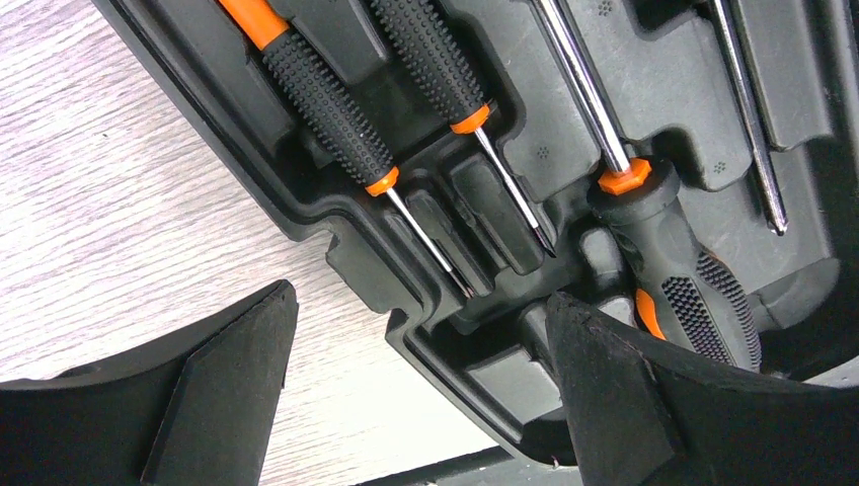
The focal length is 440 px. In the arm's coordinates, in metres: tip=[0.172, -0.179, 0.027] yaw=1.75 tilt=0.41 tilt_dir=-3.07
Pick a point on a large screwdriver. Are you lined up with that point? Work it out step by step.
Large screwdriver: at (311, 85)
Spot straight below the gripper: (418, 268)
Offset right in the image ≈ -0.022 m
Offset up in the image ≈ 0.072 m
Image right, in the arm's axes = (cos(yaw), sin(yaw)) = (cos(1.75), sin(1.75)) = (-0.178, 0.984)
Image up, in the arm's axes = (-sin(yaw), cos(yaw)) = (-0.984, -0.178)
Move = offset right · image right + offset up · image up = -0.022 · (-0.178, 0.984) + 0.072 · (-0.984, -0.178) = (-0.067, -0.034) m
Goal = tip + move = (0.172, -0.179) + (-0.067, -0.034) = (0.105, -0.213) m
Distance to move = √((-0.067)² + (-0.034)²) = 0.075 m
Lined up (within 0.02 m)? 0.075 ≥ 0.02, so no
